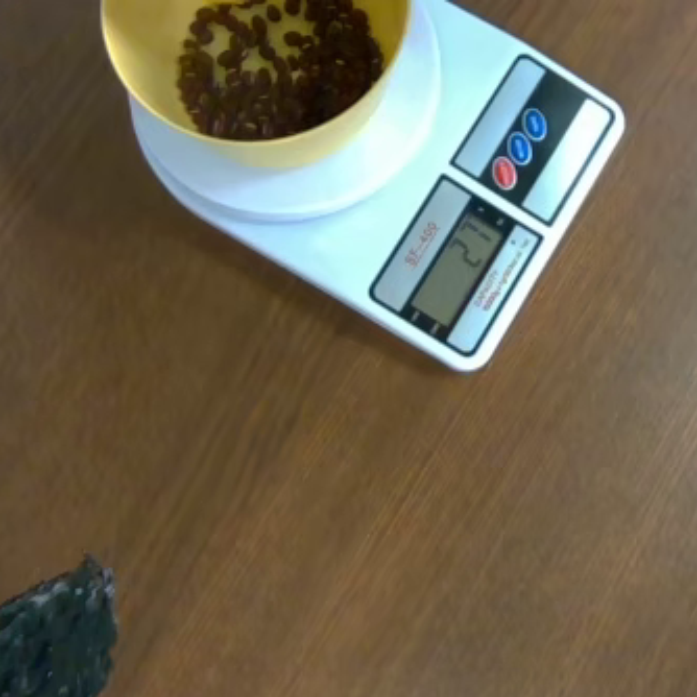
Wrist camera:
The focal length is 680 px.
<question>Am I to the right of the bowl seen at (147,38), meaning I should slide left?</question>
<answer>Yes.</answer>
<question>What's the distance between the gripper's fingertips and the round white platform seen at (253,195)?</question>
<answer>~24.5 cm.</answer>
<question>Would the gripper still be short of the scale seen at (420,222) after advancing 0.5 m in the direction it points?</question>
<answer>No.</answer>
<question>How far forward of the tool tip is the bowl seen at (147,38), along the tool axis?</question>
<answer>~23.8 cm.</answer>
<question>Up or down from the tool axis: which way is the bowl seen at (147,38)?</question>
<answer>Up.</answer>
